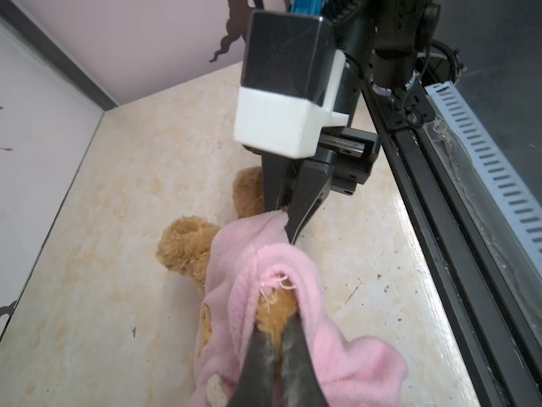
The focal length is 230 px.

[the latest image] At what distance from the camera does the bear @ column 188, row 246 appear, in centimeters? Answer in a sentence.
The z-distance from the camera to the bear @ column 188, row 246 is 22.1 cm.

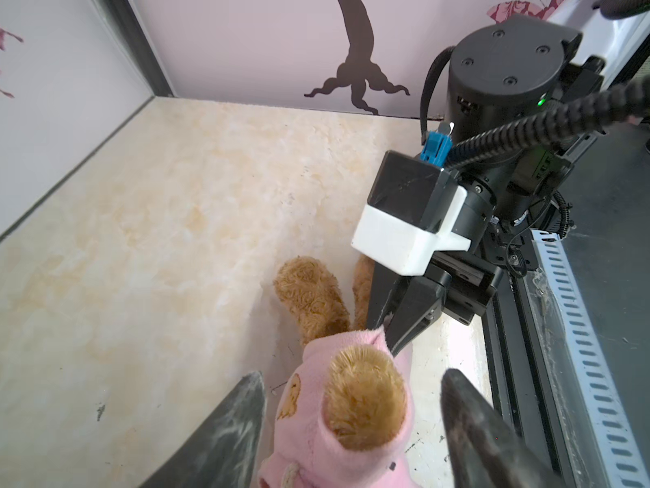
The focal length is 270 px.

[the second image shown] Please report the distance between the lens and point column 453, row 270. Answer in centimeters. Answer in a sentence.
The distance from the camera to point column 453, row 270 is 17.5 cm.

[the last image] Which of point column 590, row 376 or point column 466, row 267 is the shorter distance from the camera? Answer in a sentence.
Of the two, point column 590, row 376 and point column 466, row 267, the one nearest the camera is point column 466, row 267.

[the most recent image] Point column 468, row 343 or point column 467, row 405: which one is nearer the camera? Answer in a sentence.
Weighing point column 468, row 343 against point column 467, row 405 for camera distance, the nearer is point column 467, row 405.

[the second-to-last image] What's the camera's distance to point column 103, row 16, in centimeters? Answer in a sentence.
In camera coordinates, point column 103, row 16 has a depth of 55.4 cm.

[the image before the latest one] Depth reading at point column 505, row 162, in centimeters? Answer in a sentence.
The estimated depth of point column 505, row 162 from the camera is 28.4 cm.

